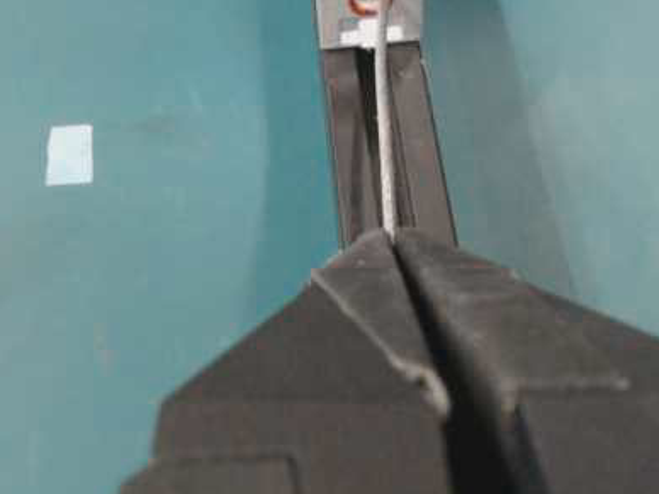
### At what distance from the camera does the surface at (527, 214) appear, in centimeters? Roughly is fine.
about 24 cm

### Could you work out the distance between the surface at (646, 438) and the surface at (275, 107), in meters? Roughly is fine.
about 0.19 m

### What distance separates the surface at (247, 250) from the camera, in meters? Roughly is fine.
about 0.24 m

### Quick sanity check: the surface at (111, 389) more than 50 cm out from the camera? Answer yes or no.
no

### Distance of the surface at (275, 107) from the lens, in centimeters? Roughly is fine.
about 26 cm

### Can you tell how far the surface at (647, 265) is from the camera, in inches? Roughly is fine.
about 9 in

